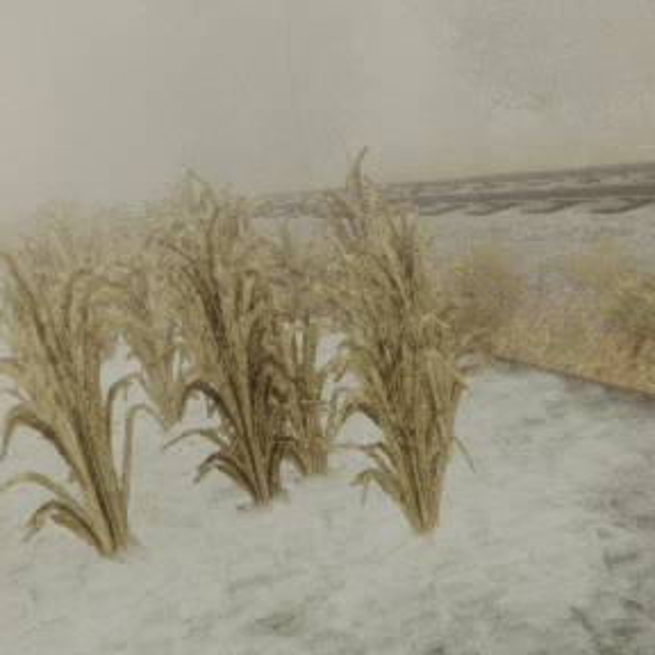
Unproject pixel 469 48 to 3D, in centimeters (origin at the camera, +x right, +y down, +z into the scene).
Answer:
(553, -1079, 2661)

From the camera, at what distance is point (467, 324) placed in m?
6.30

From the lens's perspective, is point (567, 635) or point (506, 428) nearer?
point (567, 635)

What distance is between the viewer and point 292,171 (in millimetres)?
29665

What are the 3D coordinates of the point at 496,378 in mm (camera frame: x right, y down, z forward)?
(1355, 378, 5747)

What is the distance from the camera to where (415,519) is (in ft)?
12.3

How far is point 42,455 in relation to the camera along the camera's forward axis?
6732 millimetres

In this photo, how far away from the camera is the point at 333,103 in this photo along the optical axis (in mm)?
27807

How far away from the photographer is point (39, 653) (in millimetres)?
3917

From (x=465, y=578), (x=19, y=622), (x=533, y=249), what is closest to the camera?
(x=465, y=578)

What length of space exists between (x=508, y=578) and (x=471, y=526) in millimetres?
485

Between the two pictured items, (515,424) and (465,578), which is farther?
(515,424)

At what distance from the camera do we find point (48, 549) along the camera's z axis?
4976mm

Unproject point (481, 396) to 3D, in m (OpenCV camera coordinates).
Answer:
(1.18, 0.50, 5.53)

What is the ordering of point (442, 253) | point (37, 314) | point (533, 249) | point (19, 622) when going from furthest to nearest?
point (442, 253) → point (533, 249) → point (19, 622) → point (37, 314)

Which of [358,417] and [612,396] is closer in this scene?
[612,396]

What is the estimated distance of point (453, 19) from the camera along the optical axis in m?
25.3

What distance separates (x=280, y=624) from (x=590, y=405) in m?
2.47

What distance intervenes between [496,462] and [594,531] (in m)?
0.94

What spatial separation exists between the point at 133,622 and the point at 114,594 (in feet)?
1.14

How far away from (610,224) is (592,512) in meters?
3.80

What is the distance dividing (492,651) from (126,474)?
2312 mm
